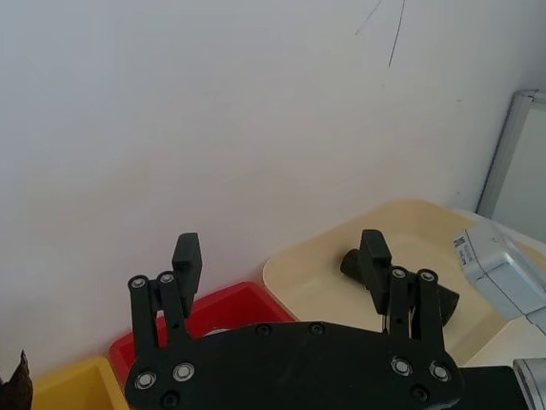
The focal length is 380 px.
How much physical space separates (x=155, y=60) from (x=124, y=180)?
0.11 metres

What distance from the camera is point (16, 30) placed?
24.4cm

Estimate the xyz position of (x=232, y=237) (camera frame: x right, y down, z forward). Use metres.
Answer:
(-0.049, 0.040, 0.461)

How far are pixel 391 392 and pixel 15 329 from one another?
0.35 m

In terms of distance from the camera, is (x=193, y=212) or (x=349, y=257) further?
(x=349, y=257)

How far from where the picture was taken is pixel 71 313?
14.17 inches

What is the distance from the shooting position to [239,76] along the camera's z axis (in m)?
0.37

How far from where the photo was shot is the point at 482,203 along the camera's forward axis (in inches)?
38.99

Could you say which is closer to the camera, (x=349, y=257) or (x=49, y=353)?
(x=49, y=353)

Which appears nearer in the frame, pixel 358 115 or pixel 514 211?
pixel 358 115

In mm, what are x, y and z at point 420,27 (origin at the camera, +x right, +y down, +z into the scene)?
(203, -245, 515)

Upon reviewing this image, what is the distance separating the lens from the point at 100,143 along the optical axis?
311 mm

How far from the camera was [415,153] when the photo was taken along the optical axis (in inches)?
25.99

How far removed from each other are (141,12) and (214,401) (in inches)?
11.37

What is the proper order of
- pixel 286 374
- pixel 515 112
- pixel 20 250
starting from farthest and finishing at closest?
pixel 515 112 → pixel 20 250 → pixel 286 374

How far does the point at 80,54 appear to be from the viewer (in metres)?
0.27

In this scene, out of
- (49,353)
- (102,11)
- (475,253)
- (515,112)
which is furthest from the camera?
(515,112)

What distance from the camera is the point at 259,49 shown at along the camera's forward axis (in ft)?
1.21

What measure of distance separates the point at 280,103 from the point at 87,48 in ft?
0.67

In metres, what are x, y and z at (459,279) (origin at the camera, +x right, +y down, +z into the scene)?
(0.300, 0.120, 0.600)

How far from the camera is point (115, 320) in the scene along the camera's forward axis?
0.40 m

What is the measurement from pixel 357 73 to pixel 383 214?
276 mm

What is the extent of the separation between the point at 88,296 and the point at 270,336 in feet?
1.02
